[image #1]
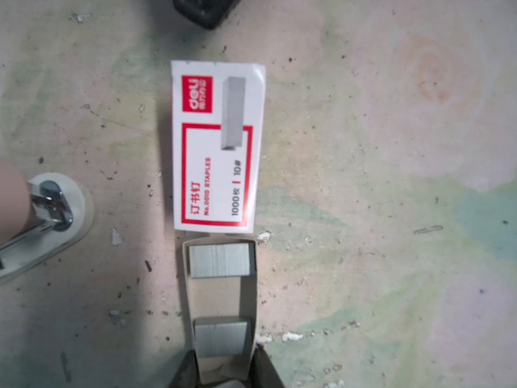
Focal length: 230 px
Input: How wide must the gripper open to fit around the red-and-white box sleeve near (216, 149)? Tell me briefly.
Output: 3 centimeters or so.
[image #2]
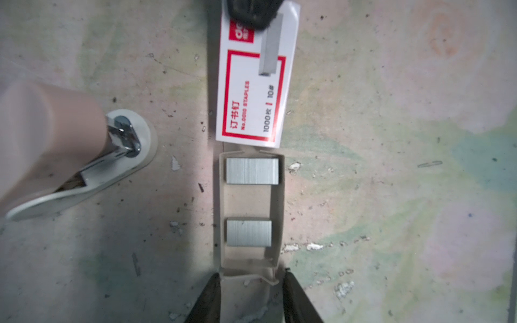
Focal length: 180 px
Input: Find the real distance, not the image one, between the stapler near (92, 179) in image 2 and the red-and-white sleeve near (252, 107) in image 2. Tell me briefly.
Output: Straight line: 8 centimeters.
